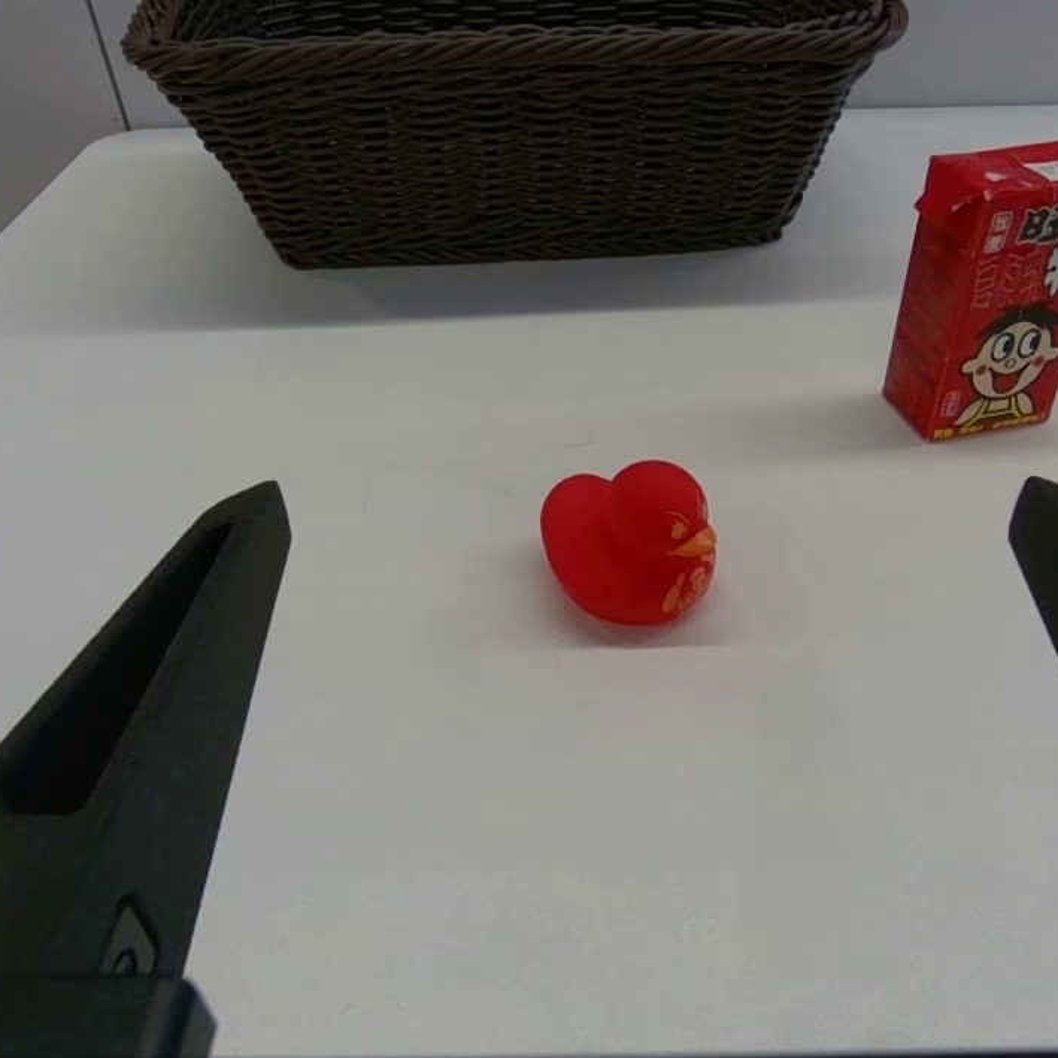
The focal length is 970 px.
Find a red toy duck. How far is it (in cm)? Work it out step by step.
Location: (630, 540)
Opposite edges: (548, 566), (714, 529)
Span in the image = √((714 - 548)² + (566 - 529)²) = 170 px
True span ≈ 4.4 cm
Distance from the camera = focal length × true span / span in the image = 970 × 4.4 / 170 = 25.1 cm
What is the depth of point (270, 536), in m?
0.113
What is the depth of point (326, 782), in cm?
22.5
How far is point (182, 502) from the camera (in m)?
0.306
